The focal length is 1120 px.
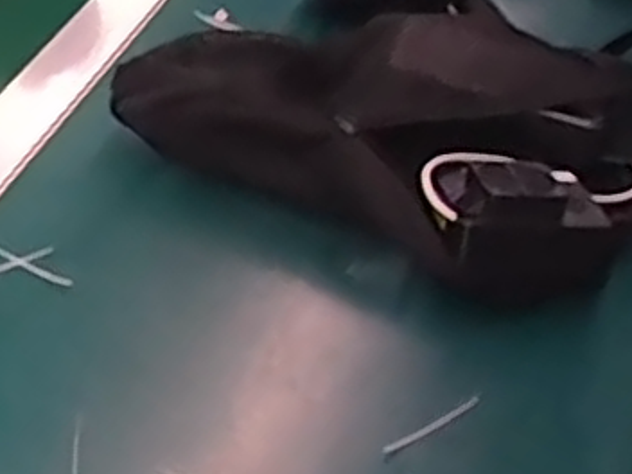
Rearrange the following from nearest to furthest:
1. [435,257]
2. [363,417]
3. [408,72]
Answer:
[363,417] < [435,257] < [408,72]

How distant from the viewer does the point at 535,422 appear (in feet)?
1.671

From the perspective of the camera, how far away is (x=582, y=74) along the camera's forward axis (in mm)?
627

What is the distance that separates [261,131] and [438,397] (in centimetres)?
15.9

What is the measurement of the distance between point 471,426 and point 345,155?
0.145m

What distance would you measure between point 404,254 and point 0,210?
20.2 centimetres

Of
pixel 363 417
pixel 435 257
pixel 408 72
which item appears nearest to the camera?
pixel 363 417

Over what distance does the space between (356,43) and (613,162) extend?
0.525 ft

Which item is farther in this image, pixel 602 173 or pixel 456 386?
pixel 602 173

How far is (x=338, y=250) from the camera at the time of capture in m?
0.592

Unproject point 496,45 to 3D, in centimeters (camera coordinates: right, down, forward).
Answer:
(10.3, -10.9, 64.0)

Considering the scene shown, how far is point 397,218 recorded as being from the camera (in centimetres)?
54.8

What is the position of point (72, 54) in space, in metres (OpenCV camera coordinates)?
(-0.175, -0.131, 0.797)

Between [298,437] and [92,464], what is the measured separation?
0.296 ft

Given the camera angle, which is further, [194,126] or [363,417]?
[194,126]

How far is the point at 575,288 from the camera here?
21.71 inches

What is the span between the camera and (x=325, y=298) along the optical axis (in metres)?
0.582

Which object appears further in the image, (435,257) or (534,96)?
(534,96)

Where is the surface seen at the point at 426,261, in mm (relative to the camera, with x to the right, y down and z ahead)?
(55, 12, 558)

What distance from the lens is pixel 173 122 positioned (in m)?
0.574

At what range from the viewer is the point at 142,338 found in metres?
0.517

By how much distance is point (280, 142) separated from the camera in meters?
0.561

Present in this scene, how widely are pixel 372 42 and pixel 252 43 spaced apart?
0.231 feet
